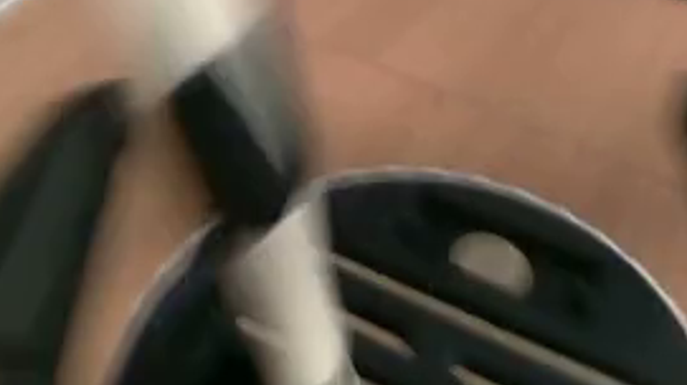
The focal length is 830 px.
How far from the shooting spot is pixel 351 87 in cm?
58.1

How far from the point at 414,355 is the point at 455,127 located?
0.359 metres

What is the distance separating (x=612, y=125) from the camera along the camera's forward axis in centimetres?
55.3

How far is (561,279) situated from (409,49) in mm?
403

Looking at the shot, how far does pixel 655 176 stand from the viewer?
522 mm

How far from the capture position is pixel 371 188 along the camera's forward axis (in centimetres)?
24.2

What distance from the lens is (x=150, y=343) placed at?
0.203 m

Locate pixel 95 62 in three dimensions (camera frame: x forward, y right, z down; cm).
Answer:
(59.8, -18.2, -9.6)

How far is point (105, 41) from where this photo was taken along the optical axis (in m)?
0.618

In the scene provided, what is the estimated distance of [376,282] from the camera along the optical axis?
0.222 meters

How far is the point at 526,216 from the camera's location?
22.8 cm

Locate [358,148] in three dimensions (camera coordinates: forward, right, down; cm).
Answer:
(53.8, 0.9, -3.0)

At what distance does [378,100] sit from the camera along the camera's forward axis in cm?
57.0

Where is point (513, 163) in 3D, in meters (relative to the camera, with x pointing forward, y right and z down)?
(0.529, 0.108, -0.020)
